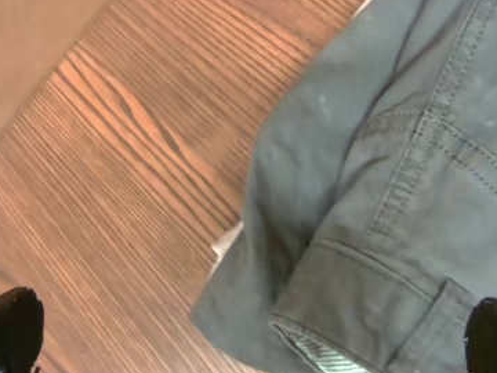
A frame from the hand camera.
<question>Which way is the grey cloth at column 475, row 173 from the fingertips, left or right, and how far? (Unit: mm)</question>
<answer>right by 91mm</answer>
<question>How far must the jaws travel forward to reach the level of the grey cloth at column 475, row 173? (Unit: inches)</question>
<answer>approximately 3.7in</answer>
